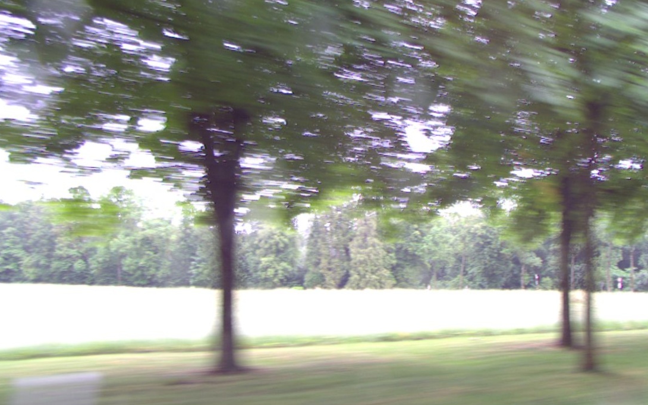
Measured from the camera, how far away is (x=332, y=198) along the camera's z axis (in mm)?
17166

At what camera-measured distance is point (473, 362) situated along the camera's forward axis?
11.8 m

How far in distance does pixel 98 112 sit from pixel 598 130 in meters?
8.84

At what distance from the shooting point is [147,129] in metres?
15.3

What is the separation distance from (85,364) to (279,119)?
7827mm

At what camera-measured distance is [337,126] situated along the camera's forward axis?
22.9 feet

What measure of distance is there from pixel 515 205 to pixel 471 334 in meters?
4.56

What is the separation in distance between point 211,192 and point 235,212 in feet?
2.25

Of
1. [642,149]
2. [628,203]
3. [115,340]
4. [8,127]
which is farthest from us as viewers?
[628,203]

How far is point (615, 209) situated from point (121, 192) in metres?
15.9

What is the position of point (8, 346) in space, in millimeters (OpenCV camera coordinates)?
(-8183, 3572, 14910)

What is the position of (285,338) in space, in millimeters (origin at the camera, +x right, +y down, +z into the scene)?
(-1258, 4194, 18440)

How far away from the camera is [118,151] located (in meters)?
14.5

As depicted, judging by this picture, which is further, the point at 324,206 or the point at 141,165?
the point at 324,206

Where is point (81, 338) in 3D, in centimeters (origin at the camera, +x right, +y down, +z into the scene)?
(-671, 363, 1596)

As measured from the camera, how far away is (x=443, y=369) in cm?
1072

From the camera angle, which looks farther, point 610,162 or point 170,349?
point 610,162

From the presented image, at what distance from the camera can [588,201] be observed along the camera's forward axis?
10.4 m

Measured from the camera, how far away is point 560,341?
16402mm

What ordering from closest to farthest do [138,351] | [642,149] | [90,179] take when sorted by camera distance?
1. [642,149]
2. [90,179]
3. [138,351]

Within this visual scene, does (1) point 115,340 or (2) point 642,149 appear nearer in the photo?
(2) point 642,149

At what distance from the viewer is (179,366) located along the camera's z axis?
1152 centimetres

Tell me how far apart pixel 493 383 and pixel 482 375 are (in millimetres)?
790
